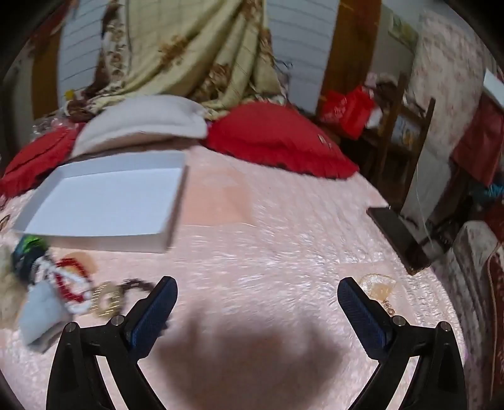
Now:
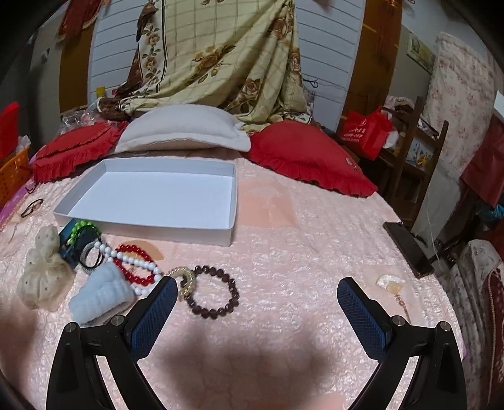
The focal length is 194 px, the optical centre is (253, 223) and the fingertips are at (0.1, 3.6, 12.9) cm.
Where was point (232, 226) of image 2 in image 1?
[166, 228]
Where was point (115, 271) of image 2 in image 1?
[49, 290]
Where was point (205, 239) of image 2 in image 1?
[140, 246]
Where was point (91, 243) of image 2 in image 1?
[38, 259]
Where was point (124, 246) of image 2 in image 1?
[63, 260]
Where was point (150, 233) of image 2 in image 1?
[89, 244]
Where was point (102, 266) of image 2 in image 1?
[39, 285]
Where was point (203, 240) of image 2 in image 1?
[138, 247]
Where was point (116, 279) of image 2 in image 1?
[50, 298]
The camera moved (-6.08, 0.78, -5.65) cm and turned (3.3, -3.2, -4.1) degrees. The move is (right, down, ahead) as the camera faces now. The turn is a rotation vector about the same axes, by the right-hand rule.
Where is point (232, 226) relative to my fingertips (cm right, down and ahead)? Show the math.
Match in image 1: (166, 228)
Lens distortion: too large to triangulate
Estimated depth: about 25.7 cm
Right of the camera = (x - centre x) * depth / focal length = (232 - 253) * 25.7 / 194 = -2.8 cm
Down from the camera = (y - centre y) * depth / focal length = (226 - 223) * 25.7 / 194 = 0.4 cm
From the fingertips = (right, down, depth) - fingertips = (-2.8, 0.4, 25.7) - (0.1, 3.6, 12.9) = (-2.9, -3.2, 12.8) cm
Would closing now pinch that exact spot? no
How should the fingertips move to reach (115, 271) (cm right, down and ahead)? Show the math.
Match in image 1: (49, 290)
Lens distortion: too large to triangulate
Estimated depth: about 16.8 cm
Right of the camera: about -15.1 cm
Down from the camera: about 5.2 cm
From the fingertips = (right, down, depth) - fingertips = (-15.1, 5.2, 16.8) - (0.1, 3.6, 12.9) = (-15.2, 1.6, 3.9) cm
Would closing now pinch that exact spot? no
